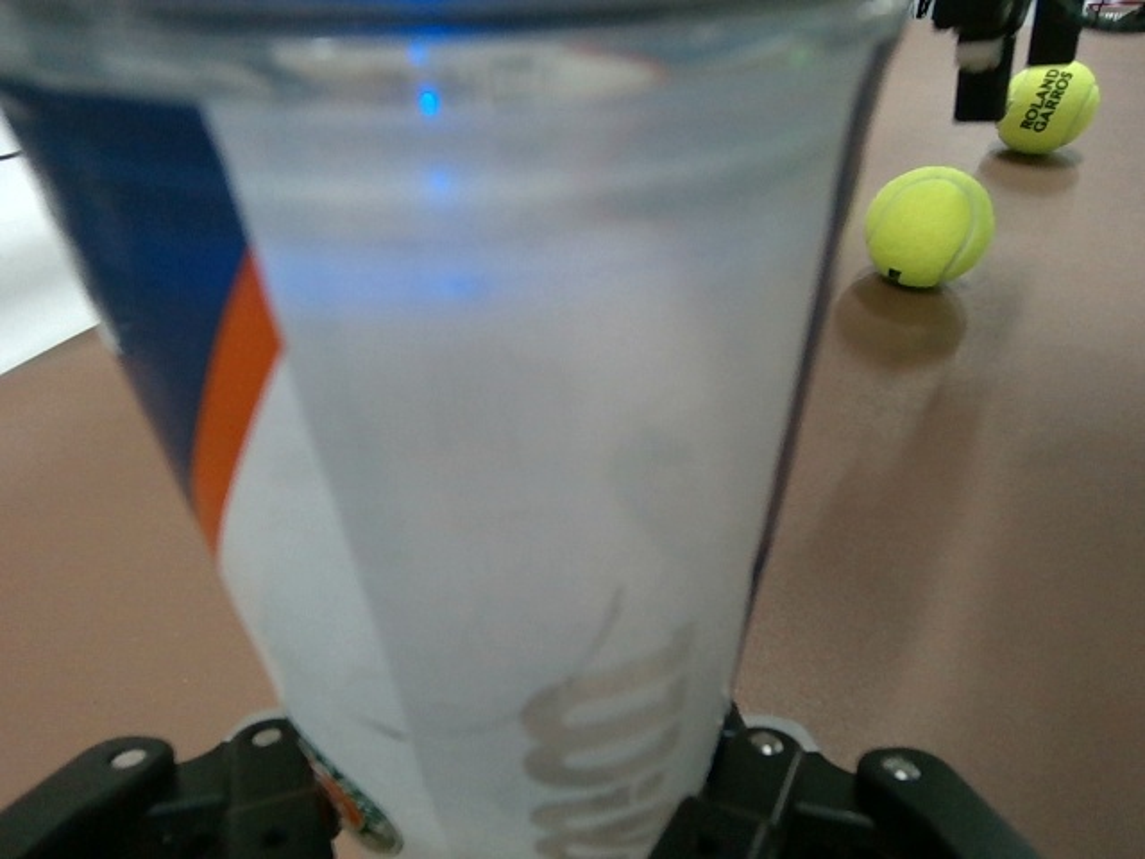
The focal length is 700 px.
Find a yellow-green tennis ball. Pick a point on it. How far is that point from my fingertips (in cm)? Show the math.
Where the fingertips would meet: pixel (534, 699), depth ≈ 16.4 cm
Yellow-green tennis ball: pixel (927, 224), depth ≈ 37.7 cm
Ahead = object depth − fingertip depth = 37.7 − 16.4 = 21.3 cm
Right of the fingertips ≈ 20.2 cm
Down from the fingertips ≈ -17.9 cm
Distance = √(ahead² + right² + down²) = √(21.3² + 20.2² + (-17.9)²) = 34.4 cm
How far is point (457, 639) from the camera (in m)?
0.085
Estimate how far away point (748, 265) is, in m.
0.106
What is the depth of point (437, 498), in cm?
8.0
